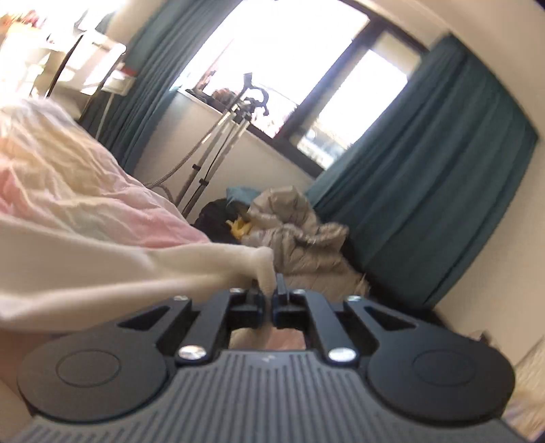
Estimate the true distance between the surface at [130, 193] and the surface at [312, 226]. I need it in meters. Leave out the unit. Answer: 0.98
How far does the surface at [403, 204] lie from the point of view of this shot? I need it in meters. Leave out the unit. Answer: 1.42
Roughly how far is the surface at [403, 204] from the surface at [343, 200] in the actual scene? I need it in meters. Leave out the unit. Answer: 0.39
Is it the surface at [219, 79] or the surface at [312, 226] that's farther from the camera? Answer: surface at [219, 79]
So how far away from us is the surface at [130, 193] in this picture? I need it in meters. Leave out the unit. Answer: 0.44
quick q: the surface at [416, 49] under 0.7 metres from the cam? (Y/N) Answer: N
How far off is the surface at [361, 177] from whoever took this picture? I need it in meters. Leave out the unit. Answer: 1.44
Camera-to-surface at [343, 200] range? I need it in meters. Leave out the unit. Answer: 1.48
